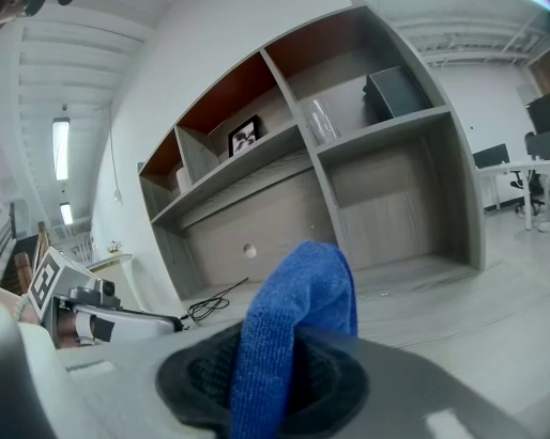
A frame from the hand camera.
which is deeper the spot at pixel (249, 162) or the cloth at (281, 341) spot at pixel (249, 162)
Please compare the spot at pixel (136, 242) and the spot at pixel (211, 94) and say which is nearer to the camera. spot at pixel (211, 94)
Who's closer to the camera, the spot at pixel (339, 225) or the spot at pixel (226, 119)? spot at pixel (339, 225)
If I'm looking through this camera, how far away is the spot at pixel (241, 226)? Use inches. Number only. 20.5
